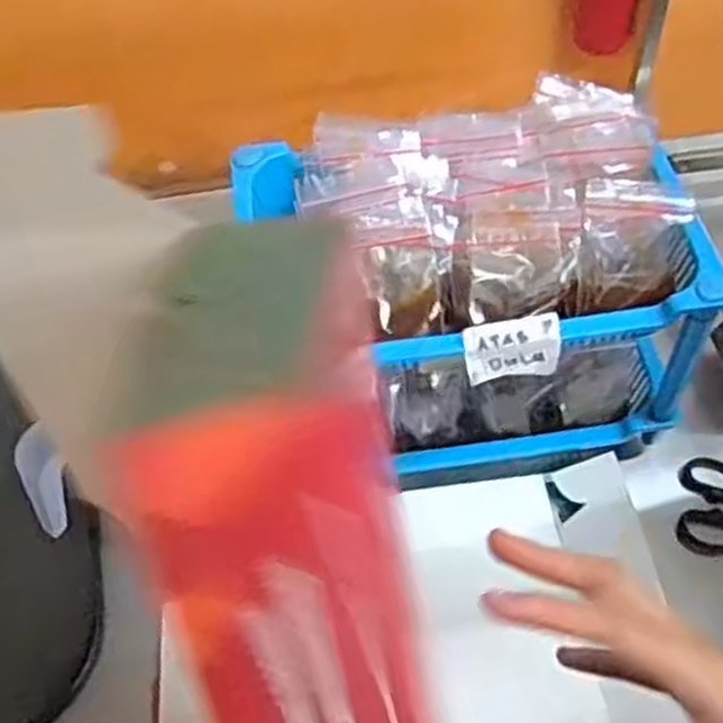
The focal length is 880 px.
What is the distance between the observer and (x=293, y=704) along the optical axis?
0.856ft

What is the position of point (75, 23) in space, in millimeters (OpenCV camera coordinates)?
(-551, -654, 1673)

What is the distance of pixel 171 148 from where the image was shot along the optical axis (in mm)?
1907

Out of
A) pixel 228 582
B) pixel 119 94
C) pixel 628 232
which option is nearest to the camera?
pixel 228 582

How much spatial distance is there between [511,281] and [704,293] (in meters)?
0.118

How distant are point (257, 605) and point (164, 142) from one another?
1790mm

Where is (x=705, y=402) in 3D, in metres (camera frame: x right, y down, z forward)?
(0.286, 0.033, 0.728)

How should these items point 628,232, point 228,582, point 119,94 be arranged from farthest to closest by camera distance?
point 119,94 > point 628,232 > point 228,582

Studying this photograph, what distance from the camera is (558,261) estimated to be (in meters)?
0.566

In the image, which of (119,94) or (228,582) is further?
(119,94)

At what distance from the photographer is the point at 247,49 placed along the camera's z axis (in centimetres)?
180.2

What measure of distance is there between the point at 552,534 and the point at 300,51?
1421 millimetres

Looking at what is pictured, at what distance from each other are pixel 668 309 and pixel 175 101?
5.022ft

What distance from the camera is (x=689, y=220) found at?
0.560 metres

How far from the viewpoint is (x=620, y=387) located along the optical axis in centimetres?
67.2

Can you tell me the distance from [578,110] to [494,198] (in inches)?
3.42

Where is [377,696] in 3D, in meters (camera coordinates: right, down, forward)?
(0.005, 0.104, 0.276)

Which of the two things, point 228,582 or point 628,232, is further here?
point 628,232

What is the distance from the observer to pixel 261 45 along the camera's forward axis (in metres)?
1.795

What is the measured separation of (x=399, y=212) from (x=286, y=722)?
374 millimetres

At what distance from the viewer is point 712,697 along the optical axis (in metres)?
0.324

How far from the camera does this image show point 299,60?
1.815 meters
